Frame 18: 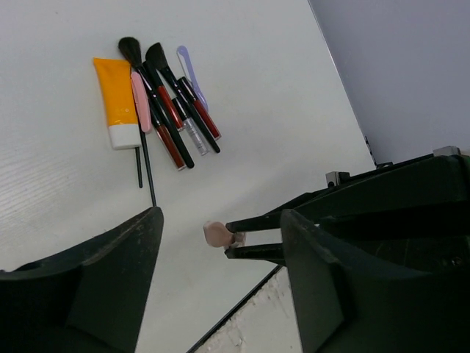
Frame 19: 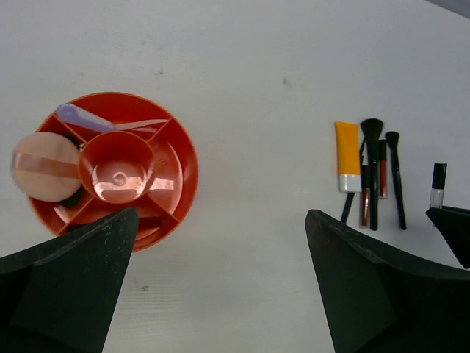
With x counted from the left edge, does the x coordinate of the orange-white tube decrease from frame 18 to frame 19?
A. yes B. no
B. no
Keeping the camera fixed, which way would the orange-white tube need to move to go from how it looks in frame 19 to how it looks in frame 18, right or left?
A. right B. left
B. left
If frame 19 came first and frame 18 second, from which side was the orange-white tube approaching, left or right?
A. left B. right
B. right
